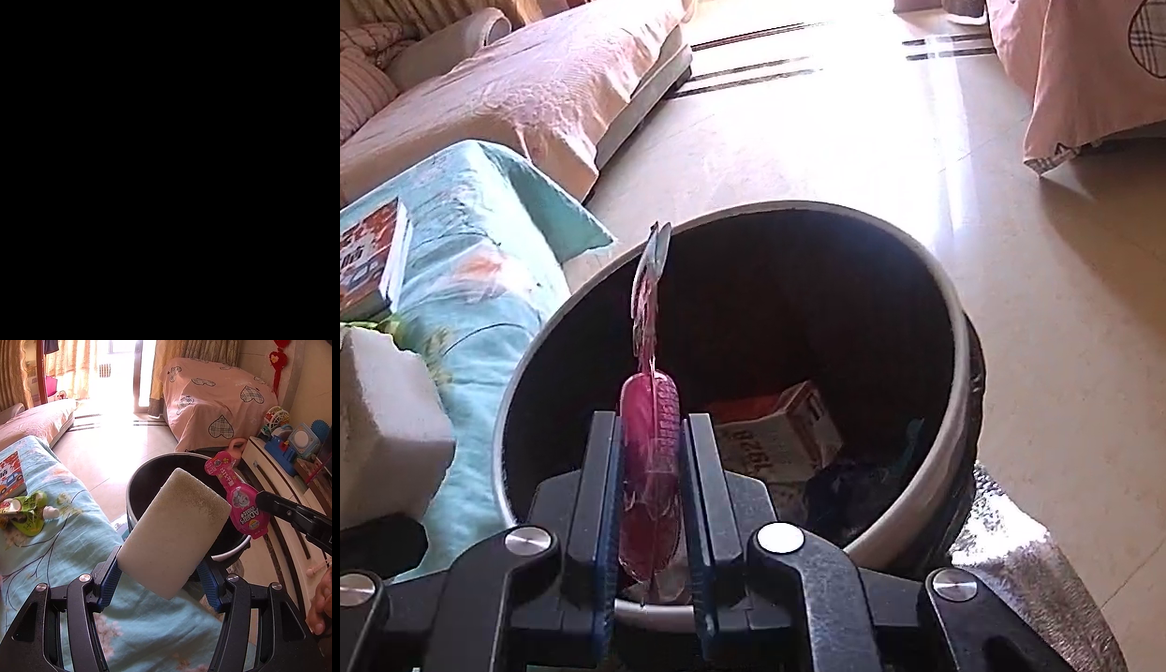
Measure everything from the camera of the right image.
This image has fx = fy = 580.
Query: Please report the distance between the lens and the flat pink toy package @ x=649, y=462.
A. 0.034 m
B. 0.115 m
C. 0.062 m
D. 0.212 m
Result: B.
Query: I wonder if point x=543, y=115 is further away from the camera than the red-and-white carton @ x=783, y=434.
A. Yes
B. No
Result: A.
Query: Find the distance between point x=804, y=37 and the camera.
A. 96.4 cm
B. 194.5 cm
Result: B.
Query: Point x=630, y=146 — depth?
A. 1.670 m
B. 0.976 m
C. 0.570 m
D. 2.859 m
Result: A.
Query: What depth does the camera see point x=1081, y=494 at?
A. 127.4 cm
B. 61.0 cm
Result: B.
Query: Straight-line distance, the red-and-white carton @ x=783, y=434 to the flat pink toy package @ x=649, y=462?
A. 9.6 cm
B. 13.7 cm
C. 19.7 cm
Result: C.
